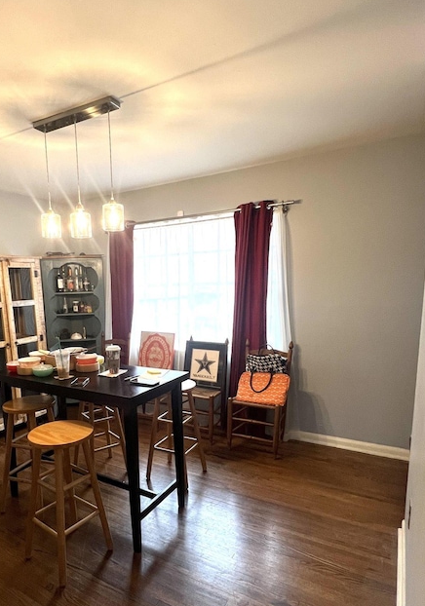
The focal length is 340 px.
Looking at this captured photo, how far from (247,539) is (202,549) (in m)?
0.28

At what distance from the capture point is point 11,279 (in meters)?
3.41

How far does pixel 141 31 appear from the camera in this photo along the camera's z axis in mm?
1462

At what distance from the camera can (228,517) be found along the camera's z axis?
7.03ft

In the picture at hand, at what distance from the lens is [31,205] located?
3941 mm

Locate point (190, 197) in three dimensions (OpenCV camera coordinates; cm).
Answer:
(-24, -107, 361)

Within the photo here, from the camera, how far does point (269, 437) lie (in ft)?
10.6

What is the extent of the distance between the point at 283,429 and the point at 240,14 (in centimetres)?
295

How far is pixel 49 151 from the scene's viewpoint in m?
2.70

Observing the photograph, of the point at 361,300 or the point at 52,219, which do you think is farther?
the point at 361,300

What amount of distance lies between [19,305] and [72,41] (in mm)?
2634

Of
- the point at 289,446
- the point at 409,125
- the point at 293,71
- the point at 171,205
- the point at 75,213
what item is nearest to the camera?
the point at 293,71

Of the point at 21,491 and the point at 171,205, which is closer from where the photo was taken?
the point at 21,491

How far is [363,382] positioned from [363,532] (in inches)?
48.0

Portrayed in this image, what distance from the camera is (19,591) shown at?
5.14ft

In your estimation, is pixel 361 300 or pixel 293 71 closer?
pixel 293 71

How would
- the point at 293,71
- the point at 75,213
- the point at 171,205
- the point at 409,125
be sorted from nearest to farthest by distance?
1. the point at 293,71
2. the point at 75,213
3. the point at 409,125
4. the point at 171,205

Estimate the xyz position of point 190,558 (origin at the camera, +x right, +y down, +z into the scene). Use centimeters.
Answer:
(-13, 143, 181)

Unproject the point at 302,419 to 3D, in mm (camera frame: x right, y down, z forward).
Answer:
(837, 1109, 3193)

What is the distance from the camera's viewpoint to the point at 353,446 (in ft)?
9.87

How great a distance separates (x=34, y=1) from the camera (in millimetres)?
1269

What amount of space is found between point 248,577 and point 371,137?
9.98ft

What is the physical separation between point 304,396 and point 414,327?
1.07 metres
